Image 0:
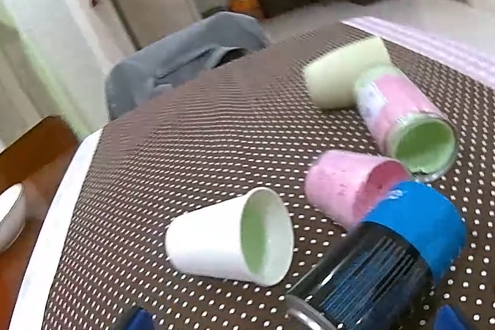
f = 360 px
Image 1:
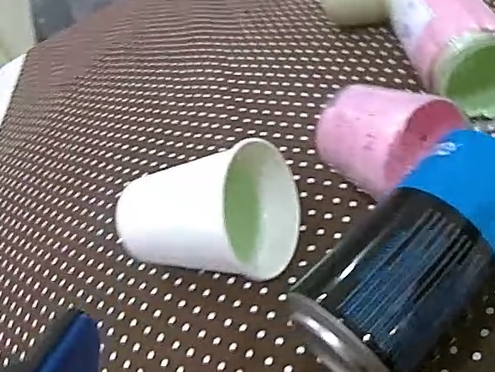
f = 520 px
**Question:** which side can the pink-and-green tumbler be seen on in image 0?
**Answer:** right

